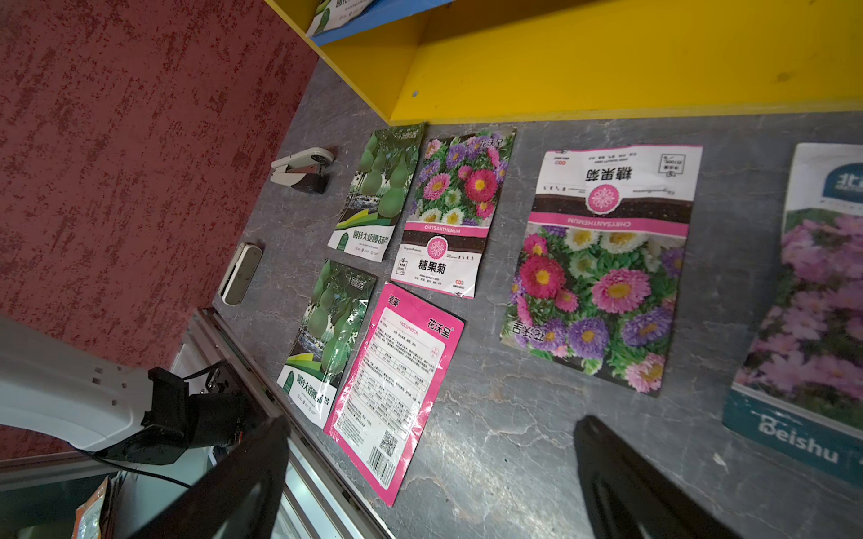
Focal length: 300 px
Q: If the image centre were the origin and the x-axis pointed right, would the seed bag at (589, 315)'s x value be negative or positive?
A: positive
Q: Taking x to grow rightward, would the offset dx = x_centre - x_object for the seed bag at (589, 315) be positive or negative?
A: negative
